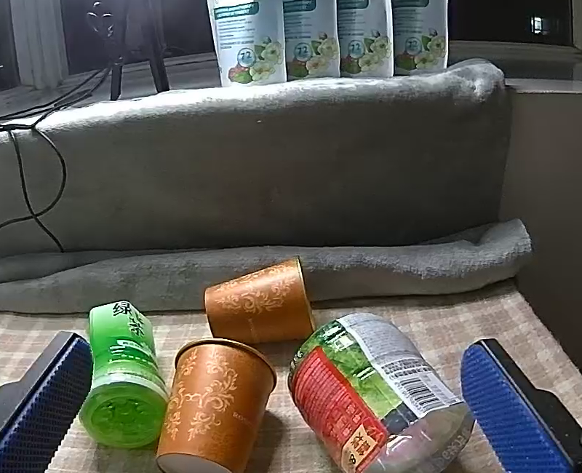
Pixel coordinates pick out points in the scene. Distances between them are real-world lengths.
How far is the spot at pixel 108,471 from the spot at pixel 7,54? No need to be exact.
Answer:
approx. 114cm
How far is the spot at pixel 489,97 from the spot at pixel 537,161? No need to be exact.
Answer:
approx. 10cm
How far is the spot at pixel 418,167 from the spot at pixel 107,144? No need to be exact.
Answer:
approx. 31cm
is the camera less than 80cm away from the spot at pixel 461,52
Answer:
no
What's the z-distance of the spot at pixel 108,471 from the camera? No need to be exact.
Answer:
approx. 26cm
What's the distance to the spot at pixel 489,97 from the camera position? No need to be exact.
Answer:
approx. 40cm
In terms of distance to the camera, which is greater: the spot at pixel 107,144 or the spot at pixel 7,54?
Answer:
the spot at pixel 7,54
